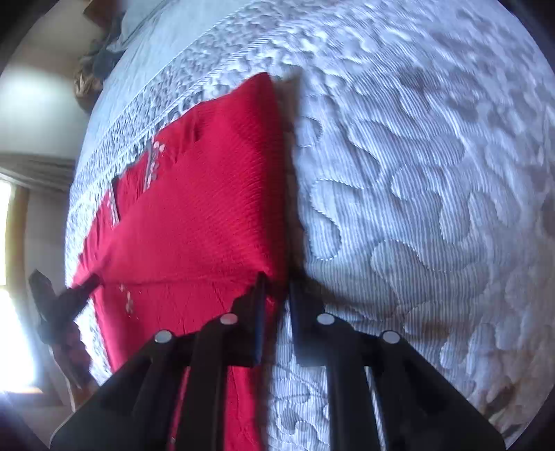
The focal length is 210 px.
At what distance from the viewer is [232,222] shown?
5.72 inches

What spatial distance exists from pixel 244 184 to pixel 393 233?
0.097 m

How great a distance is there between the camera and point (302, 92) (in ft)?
0.468

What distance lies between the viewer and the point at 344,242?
0.118 metres

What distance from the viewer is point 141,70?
0.394 meters

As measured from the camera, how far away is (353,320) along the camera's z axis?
108 mm

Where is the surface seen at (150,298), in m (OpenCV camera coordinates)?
(-0.151, 0.081, 0.211)

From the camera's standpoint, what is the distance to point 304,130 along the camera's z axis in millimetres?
139

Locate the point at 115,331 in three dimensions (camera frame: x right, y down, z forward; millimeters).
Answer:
(-296, 185, 270)

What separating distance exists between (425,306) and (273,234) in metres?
0.100

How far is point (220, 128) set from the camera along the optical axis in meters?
0.157

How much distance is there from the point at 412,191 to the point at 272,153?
9.2 centimetres

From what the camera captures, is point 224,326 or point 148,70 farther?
point 148,70

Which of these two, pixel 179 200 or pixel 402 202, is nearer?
pixel 402 202

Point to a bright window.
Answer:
(10, 312)

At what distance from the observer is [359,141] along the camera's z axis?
0.117m

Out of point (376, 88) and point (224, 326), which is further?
point (376, 88)

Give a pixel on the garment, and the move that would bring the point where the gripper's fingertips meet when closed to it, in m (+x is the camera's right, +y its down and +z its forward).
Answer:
(207, 194), offset (-0.057, -0.065, 0.033)

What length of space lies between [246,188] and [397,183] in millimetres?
95
